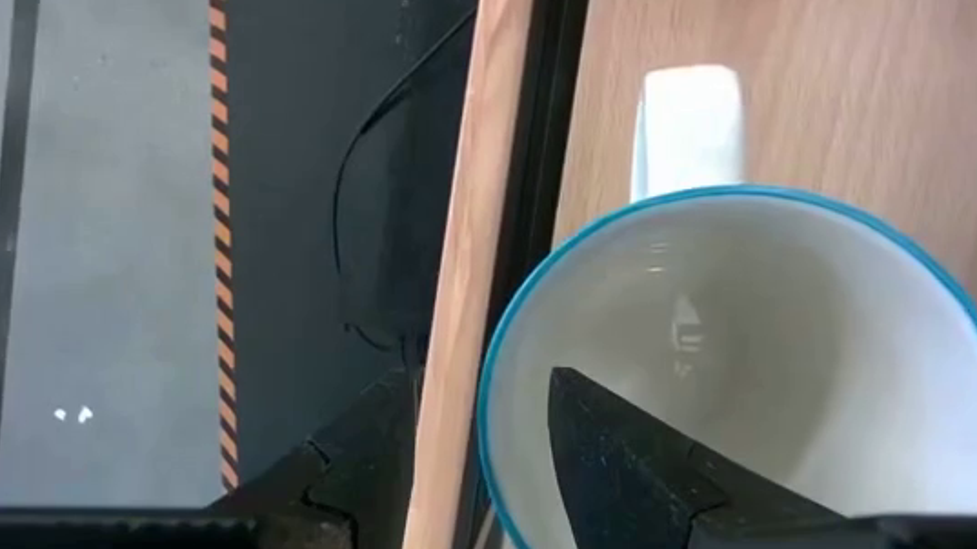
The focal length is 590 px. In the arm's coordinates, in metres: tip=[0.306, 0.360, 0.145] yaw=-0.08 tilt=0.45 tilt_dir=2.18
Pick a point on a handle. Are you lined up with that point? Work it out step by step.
Handle: pixel (690, 111)
Spot straight below the gripper: (491, 394)
Gap right in the picture ≈ 0.035 m
Gap up in the picture ≈ 0.052 m
Picture right, in the arm's axes = (cos(yaw), sin(yaw)) = (cos(-0.08), sin(-0.08)) = (0.997, -0.080)
Picture up, in the arm's axes = (-sin(yaw), cos(yaw)) = (0.080, 0.997)
Move = gap right × picture right + gap up × picture up = 0.035 × (0.997, -0.080) + 0.052 × (0.080, 0.997) = (0.039, 0.049) m
Goal = tip + move = (0.306, 0.360) + (0.039, 0.049) = (0.345, 0.409) m
Distance to move = √(0.039² + 0.049²) = 0.063 m
Lined up (within 0.02 m)? 0.063 ≥ 0.02, so no
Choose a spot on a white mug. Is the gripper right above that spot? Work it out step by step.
White mug: pixel (750, 308)
Spot straight below the gripper: (491, 394)
Gap right in the picture ≈ 0.048 m
Gap up in the picture ≈ 0.016 m
Picture right, in the arm's axes = (cos(yaw), sin(yaw)) = (cos(-0.08), sin(-0.08)) = (0.997, -0.080)
Picture up, in the arm's axes = (-sin(yaw), cos(yaw)) = (0.080, 0.997)
Move = gap right × picture right + gap up × picture up = 0.048 × (0.997, -0.080) + 0.016 × (0.080, 0.997) = (0.049, 0.012) m
Goal = tip + move = (0.306, 0.360) + (0.049, 0.012) = (0.355, 0.372) m
Distance to move = √(0.049² + 0.012²) = 0.050 m
Lined up (within 0.02 m)? 0.050 ≥ 0.02, so no
